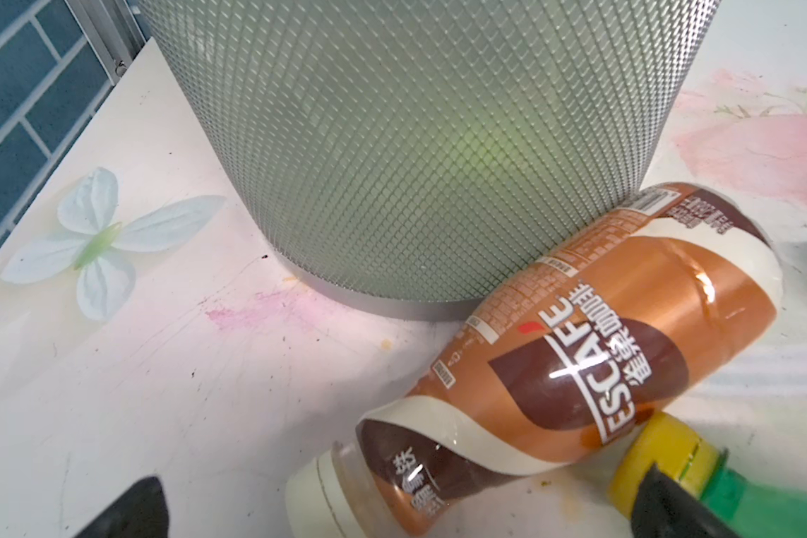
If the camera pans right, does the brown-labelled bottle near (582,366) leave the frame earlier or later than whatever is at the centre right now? later
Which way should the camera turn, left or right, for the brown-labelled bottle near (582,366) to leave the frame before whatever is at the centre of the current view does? left
